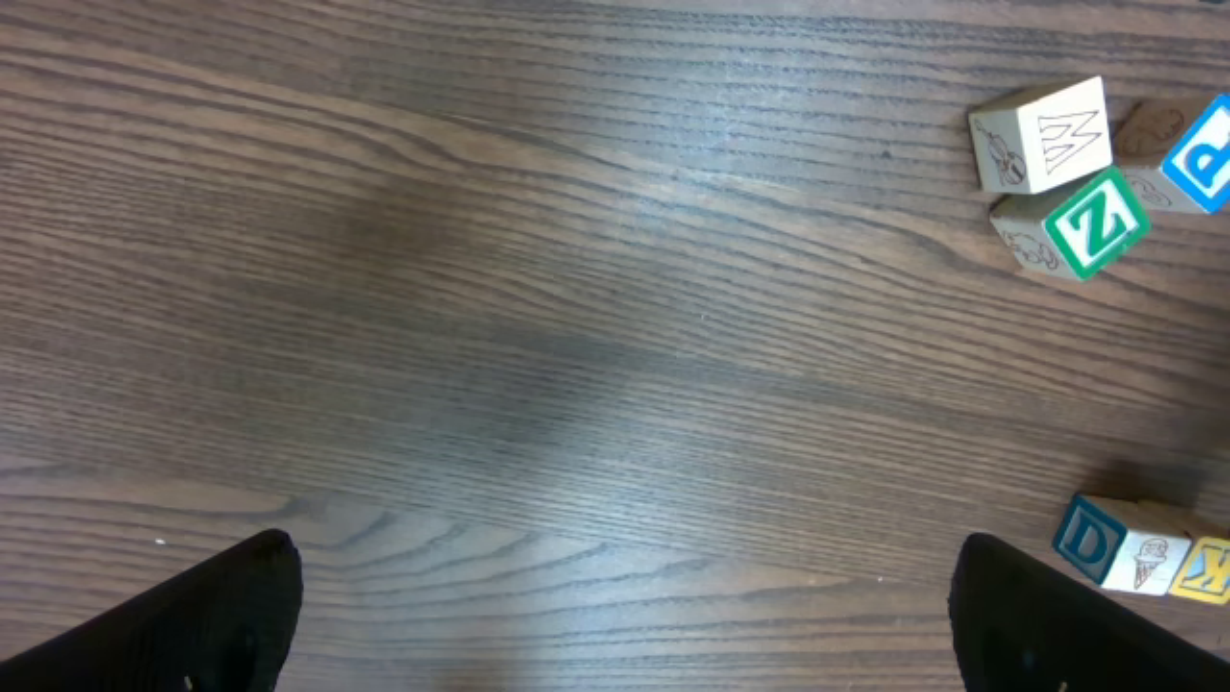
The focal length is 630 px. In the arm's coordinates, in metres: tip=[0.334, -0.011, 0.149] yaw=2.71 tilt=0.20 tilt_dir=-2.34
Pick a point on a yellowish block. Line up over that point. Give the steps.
Yellowish block: pixel (1202, 579)
Going straight down, the gripper lands at: (588, 327)
Error right in the picture: about 0.262 m
Error up in the picture: about -0.104 m
Picture right, in the arm's axes = (cos(yaw), sin(yaw)) = (cos(2.71), sin(2.71)) = (-0.908, 0.418)
Picture up, in the arm's axes = (-sin(yaw), cos(yaw)) = (-0.418, -0.908)
Move = error right * picture right + error up * picture up = 0.262 * (-0.908, 0.418) + (-0.104) * (-0.418, -0.908) = (-0.194, 0.204) m
Goal = tip + move = (0.334, -0.011) + (-0.194, 0.204) = (0.140, 0.193) m
Length of the move = sqrt((-0.194)^2 + 0.204^2) = 0.282 m
Lined up before the move (within 0.02 m)? 0.282 >= 0.02, so no
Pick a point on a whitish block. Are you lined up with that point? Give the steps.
Whitish block: pixel (1040, 131)
Going straight down, the gripper lands at: (588, 327)
Error right in the picture: about 0.150 m
Error up in the picture: about 0.074 m
Picture right, in the arm's axes = (cos(yaw), sin(yaw)) = (cos(2.71), sin(2.71)) = (-0.908, 0.418)
Picture up, in the arm's axes = (-sin(yaw), cos(yaw)) = (-0.418, -0.908)
Move = error right * picture right + error up * picture up = 0.150 * (-0.908, 0.418) + 0.074 * (-0.418, -0.908) = (-0.167, -0.004) m
Goal = tip + move = (0.334, -0.011) + (-0.167, -0.004) = (0.167, -0.015) m
Length of the move = sqrt((-0.167)^2 + (-0.004)^2) = 0.167 m
Lined up (within 0.02 m)? 0.167 >= 0.02, so no
